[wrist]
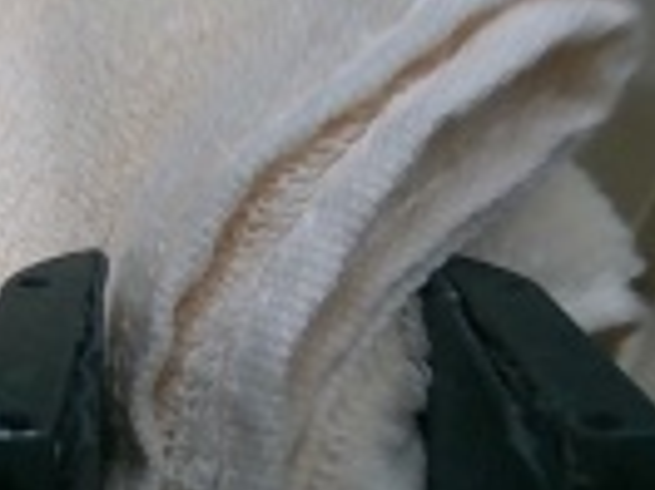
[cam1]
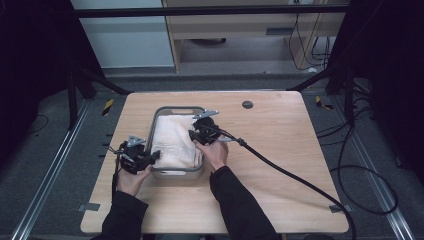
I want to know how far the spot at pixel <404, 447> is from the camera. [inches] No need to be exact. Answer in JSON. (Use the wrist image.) {"estimate_in": 4}
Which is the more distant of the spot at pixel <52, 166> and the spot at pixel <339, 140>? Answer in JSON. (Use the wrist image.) {"estimate": "spot at pixel <52, 166>"}
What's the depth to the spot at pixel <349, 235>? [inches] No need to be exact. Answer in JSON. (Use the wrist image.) {"estimate_in": 3}
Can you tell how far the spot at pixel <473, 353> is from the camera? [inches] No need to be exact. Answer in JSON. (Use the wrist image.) {"estimate_in": 3}
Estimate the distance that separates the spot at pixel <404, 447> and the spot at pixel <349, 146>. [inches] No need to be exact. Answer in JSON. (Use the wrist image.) {"estimate_in": 1}
